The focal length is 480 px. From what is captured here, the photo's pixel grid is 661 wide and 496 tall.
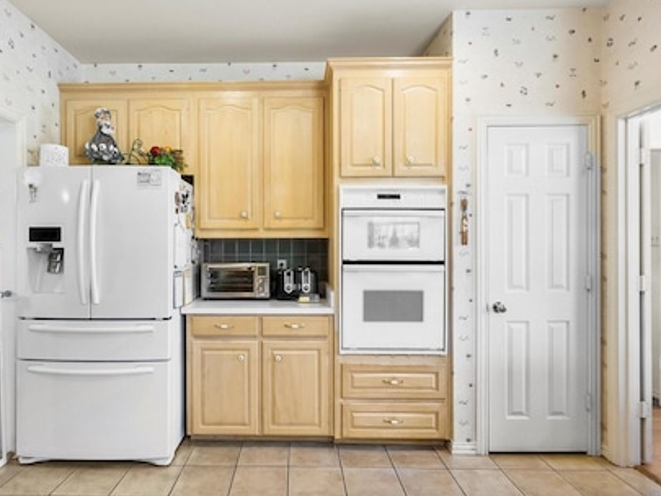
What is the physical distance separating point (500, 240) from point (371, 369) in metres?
1.13

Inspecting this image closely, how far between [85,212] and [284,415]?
5.73 ft

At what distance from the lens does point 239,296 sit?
11.3 ft

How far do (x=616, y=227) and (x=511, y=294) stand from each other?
2.26 ft

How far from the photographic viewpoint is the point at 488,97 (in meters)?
3.05

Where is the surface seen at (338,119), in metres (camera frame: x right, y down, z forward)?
(0.04, -0.82, 3.05)

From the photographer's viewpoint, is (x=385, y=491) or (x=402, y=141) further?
(x=402, y=141)

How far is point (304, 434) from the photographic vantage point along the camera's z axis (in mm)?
3085

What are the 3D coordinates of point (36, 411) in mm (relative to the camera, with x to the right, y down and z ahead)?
(-1730, 963, 2664)

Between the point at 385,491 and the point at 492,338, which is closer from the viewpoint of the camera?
the point at 385,491

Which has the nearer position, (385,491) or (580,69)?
(385,491)

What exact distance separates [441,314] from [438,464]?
0.89 m

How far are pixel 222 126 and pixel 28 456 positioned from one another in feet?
7.98

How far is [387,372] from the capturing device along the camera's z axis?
3.08m

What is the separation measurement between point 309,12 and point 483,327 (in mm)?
2208

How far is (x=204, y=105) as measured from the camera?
3363mm

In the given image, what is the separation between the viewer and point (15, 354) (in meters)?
2.69

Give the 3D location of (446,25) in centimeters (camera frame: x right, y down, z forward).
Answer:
(73, -143, 314)

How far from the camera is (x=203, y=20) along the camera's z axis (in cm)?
293

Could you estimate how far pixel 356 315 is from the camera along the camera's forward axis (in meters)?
3.06

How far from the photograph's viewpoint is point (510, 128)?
3.05m
